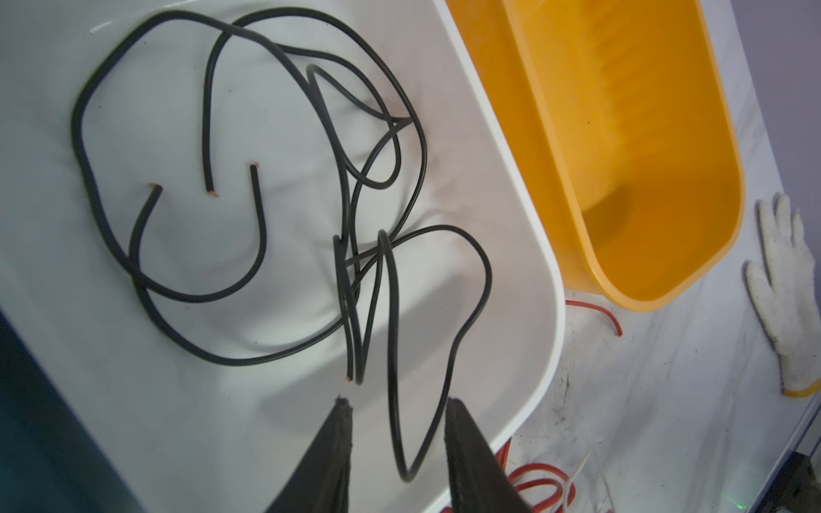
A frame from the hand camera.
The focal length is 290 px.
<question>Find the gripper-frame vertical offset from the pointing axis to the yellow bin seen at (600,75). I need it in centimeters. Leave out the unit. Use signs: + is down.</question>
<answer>-10.3</answer>
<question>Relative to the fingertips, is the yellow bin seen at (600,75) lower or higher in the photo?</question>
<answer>higher</answer>
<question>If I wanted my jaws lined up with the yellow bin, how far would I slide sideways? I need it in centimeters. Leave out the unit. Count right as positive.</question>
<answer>16.7</answer>
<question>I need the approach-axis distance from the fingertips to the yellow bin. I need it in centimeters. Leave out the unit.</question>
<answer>21.1</answer>
